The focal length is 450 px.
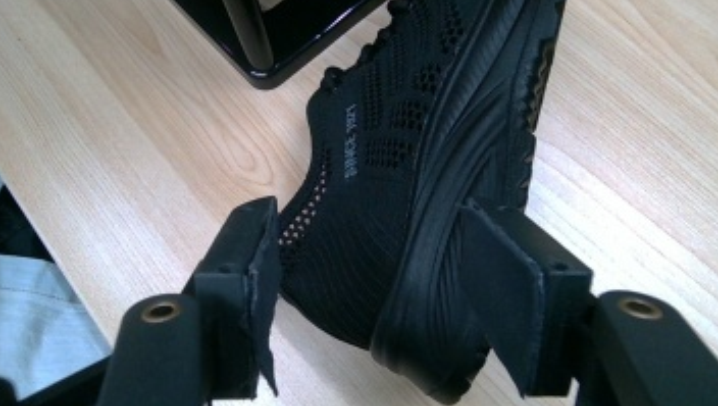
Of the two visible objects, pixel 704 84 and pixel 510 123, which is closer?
pixel 510 123

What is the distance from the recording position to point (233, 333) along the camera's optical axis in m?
0.07

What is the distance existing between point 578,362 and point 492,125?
101mm

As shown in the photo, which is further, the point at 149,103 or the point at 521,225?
the point at 149,103

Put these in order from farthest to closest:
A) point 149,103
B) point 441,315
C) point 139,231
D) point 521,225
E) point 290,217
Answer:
1. point 149,103
2. point 139,231
3. point 290,217
4. point 441,315
5. point 521,225

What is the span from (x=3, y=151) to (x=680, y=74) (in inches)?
15.76

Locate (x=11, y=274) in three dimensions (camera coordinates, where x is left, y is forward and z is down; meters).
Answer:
(0.244, 0.296, 0.050)

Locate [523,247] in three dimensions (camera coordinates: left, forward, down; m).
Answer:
(-0.028, 0.079, 0.008)

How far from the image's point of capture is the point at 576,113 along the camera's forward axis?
0.25 meters

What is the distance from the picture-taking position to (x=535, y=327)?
0.07 meters

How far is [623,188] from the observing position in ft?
0.78

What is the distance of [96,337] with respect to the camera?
28.3 cm

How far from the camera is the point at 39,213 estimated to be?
0.803 ft

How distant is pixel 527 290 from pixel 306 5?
0.24m

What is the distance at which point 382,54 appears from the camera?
0.691 ft

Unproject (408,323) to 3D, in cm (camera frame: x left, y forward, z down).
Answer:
(-1.7, 15.5, 4.2)

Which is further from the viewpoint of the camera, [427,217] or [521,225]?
[427,217]

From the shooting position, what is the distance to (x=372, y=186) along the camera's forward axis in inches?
6.87

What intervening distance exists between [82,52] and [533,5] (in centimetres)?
27.1

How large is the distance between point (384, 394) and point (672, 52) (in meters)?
0.25

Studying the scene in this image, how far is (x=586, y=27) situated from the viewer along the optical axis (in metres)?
0.27

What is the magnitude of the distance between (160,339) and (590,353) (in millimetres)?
64

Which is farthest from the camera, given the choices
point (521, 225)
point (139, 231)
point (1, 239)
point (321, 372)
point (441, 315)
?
point (1, 239)
